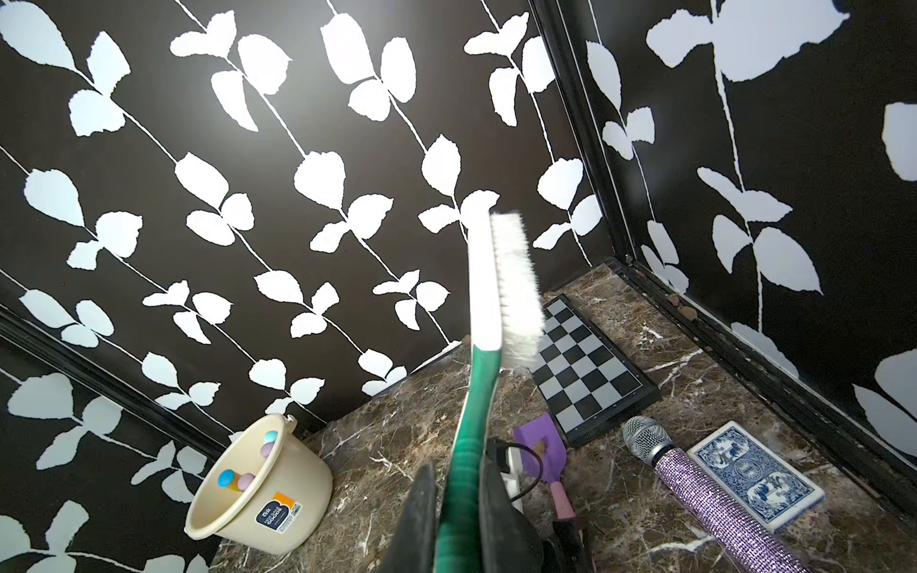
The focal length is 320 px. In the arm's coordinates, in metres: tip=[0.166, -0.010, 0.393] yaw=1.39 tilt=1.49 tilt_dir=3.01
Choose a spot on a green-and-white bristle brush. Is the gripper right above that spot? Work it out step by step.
Green-and-white bristle brush: at (507, 319)
Spot straight below the gripper: (456, 477)
Error right in the picture ~ 0.028 m
Error up in the picture ~ 0.046 m
Picture right, in the arm's axes = (cos(yaw), sin(yaw)) = (cos(1.39), sin(1.39)) = (0.180, 0.984)
Picture up, in the arm's axes = (-sin(yaw), cos(yaw)) = (-0.984, 0.180)
Move = error right * picture right + error up * picture up = 0.028 * (0.180, 0.984) + 0.046 * (-0.984, 0.180) = (-0.040, 0.036) m
Goal = tip + move = (0.166, -0.010) + (-0.040, 0.036) = (0.126, 0.026) m
Length of the move = sqrt((-0.040)**2 + 0.036**2) = 0.054 m
Lined up (within 0.02 m)? 0.054 >= 0.02, so no
